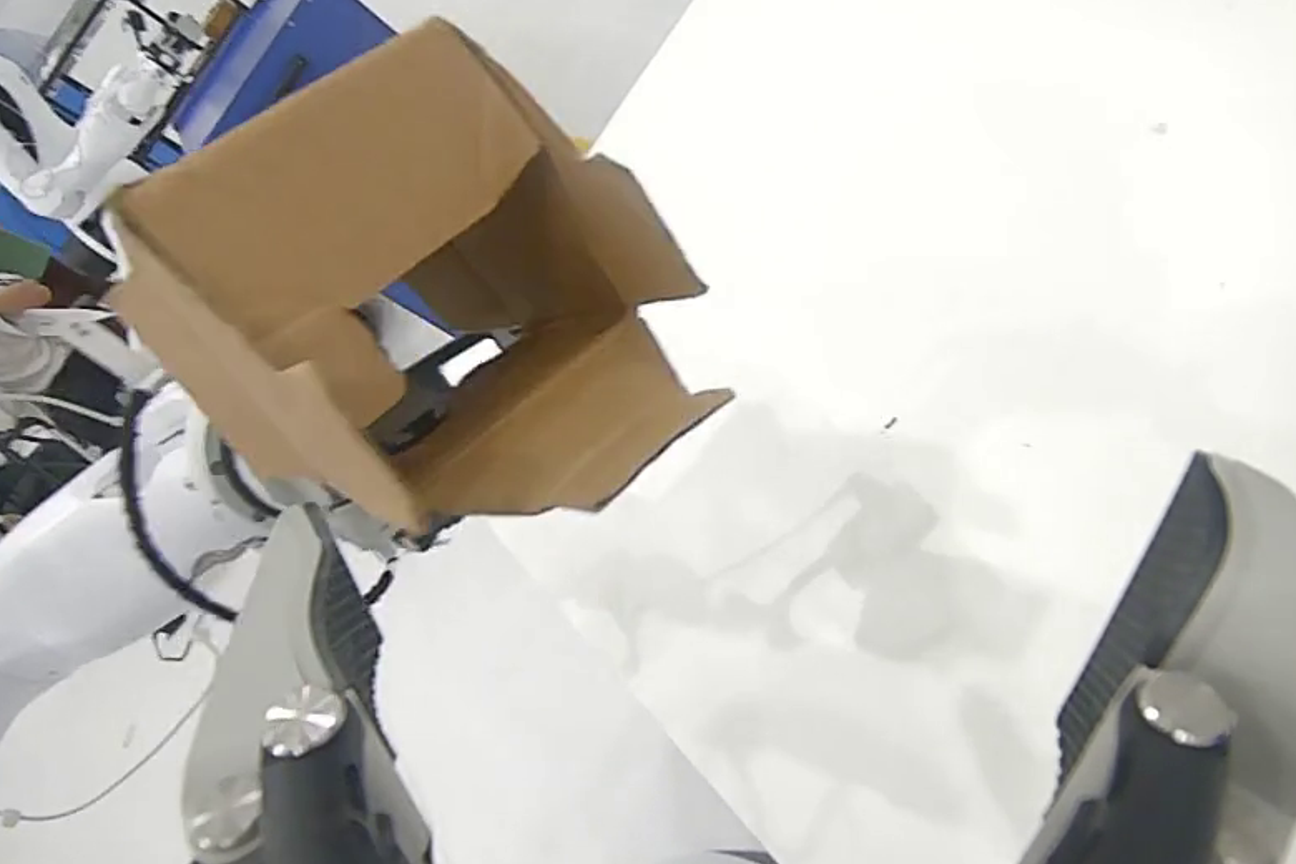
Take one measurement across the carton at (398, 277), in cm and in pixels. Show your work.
Real size ≈ 9.7 cm
Opposite edges: (287, 99), (546, 513)
Size in the image = √((546 − 287)² + (513 − 99)²) = 488 px
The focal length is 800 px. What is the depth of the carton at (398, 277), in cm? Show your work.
Distance from the camera = focal length × real size ÷ size in the image = 800 × 9.7 ÷ 488 = 15.9 cm
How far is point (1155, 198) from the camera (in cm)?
40.2
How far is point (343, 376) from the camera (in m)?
0.148
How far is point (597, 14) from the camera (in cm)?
272.2
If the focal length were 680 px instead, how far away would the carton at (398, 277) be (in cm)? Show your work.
Distance from the camera = focal length × real size ÷ size in the image = 680 × 9.7 ÷ 488 = 13.5 cm
